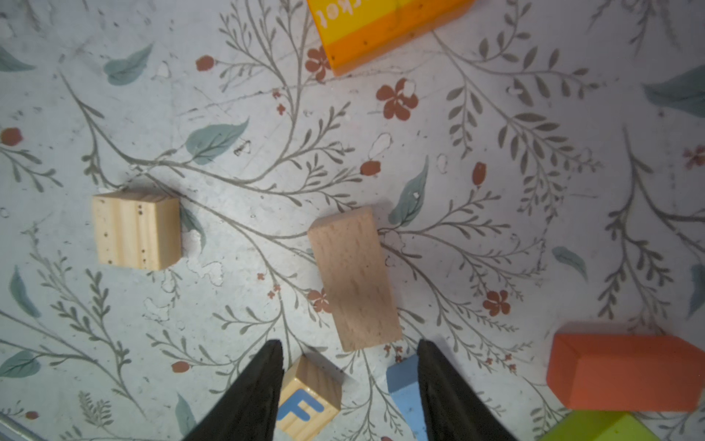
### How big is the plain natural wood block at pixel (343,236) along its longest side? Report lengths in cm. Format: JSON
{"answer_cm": 6.1}

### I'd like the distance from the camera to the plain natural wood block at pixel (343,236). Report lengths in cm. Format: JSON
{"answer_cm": 10.6}

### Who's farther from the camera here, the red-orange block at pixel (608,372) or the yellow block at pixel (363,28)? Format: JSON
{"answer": "red-orange block"}

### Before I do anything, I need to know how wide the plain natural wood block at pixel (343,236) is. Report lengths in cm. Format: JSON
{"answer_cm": 2.9}

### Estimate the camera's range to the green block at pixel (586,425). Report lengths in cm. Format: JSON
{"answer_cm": 13.0}

